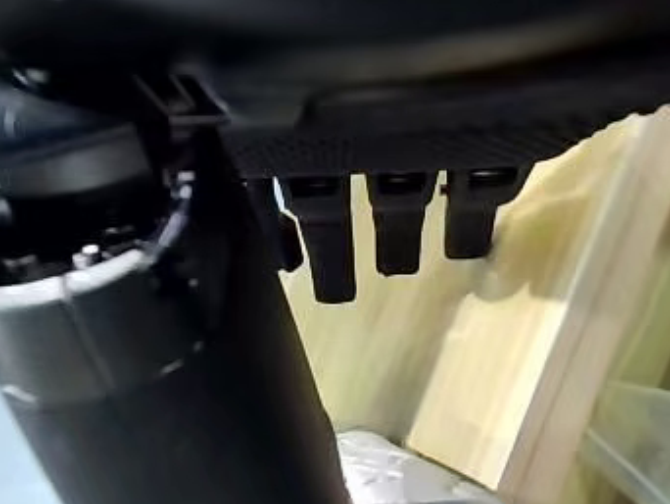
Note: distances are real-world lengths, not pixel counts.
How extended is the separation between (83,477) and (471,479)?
0.09 metres

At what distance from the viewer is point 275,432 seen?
0.204 ft

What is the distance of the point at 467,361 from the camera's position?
0.15 meters

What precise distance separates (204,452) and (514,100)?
4.5 cm

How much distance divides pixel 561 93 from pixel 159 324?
0.04m

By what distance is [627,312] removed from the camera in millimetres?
117

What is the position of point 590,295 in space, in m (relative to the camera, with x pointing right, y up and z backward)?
(0.050, -0.009, -0.117)

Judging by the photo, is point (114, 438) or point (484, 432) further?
point (484, 432)

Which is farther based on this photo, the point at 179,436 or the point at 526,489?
the point at 526,489

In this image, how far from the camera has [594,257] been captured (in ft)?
0.38

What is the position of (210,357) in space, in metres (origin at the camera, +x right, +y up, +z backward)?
(-0.012, -0.010, -0.055)

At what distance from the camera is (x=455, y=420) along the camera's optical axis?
14.7cm

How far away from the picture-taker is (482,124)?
0.06m

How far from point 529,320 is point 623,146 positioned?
3.9cm

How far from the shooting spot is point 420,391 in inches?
7.06

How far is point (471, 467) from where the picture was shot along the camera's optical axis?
0.13m

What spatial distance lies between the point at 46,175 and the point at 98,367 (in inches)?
0.75

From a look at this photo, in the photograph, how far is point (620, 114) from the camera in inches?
2.50

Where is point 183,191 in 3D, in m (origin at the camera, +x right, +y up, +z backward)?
(-0.014, 0.005, -0.055)

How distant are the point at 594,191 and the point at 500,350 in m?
0.04

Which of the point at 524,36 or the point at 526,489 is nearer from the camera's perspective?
the point at 524,36
